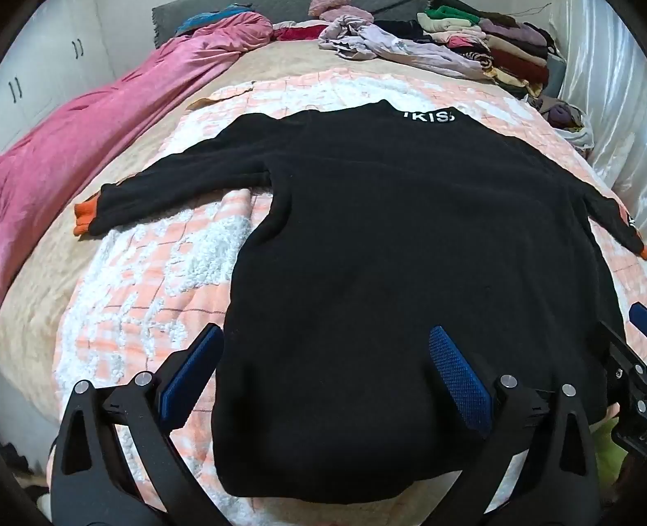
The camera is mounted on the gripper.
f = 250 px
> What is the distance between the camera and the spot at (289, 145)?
265 millimeters
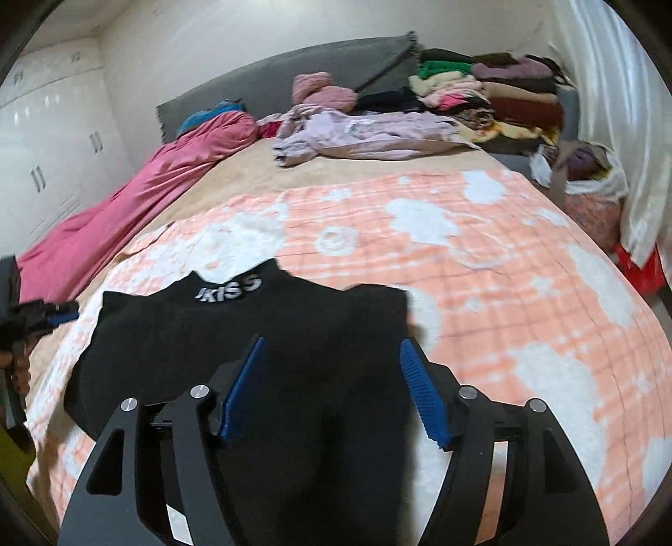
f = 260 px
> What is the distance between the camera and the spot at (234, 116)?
1273 millimeters
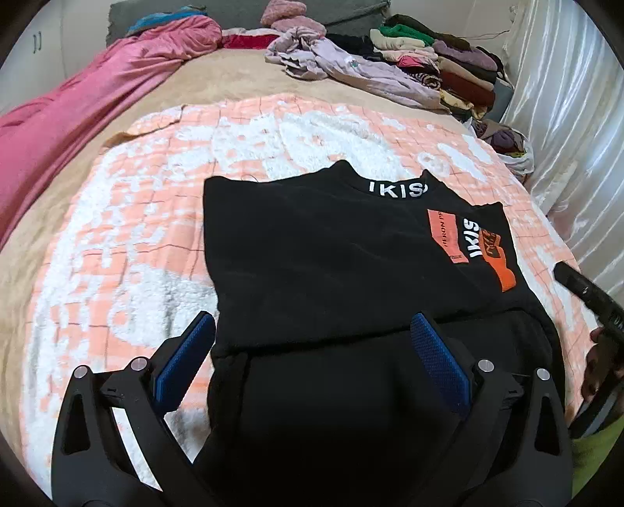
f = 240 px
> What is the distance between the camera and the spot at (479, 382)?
55 millimeters
